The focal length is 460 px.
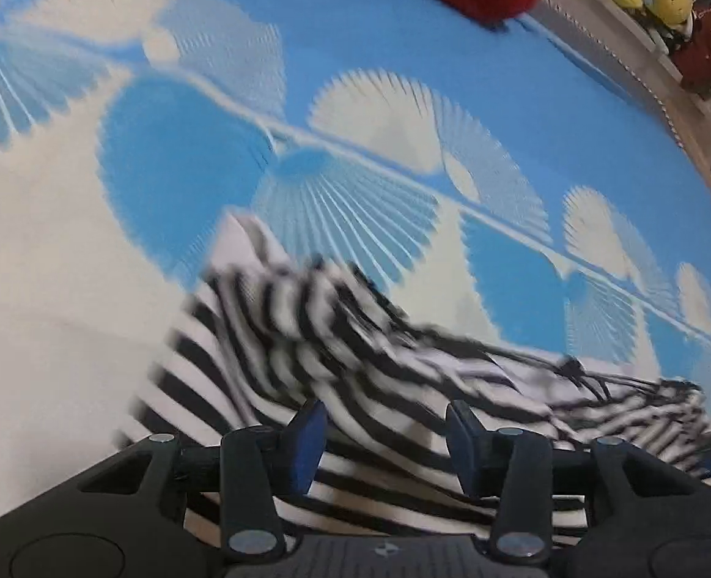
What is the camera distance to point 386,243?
0.333 m

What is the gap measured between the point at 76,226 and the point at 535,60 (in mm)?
753

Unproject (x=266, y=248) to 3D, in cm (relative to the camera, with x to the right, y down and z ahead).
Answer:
(-5.4, -2.5, 27.3)

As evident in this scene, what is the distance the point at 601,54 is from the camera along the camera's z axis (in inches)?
37.61

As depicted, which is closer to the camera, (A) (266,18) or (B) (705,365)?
(A) (266,18)

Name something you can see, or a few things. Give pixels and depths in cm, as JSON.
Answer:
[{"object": "blue-and-white bed cover", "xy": [65, 271], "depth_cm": 21.2}]

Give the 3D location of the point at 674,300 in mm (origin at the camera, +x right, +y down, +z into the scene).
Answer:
(474, 14, 553)

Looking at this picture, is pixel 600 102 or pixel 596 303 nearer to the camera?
pixel 596 303

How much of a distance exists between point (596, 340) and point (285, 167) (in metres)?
0.341

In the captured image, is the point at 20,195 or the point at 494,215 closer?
the point at 20,195

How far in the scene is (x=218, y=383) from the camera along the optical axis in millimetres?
226

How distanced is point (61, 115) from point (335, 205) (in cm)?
21.2

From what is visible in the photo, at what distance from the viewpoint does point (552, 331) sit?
15.04 inches

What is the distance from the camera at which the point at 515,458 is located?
0.276 ft

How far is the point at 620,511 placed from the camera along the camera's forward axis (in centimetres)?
5.8

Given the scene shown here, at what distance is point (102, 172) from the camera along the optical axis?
245 mm

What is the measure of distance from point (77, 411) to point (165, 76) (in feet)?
0.807

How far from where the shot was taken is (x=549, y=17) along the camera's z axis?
33.45 inches
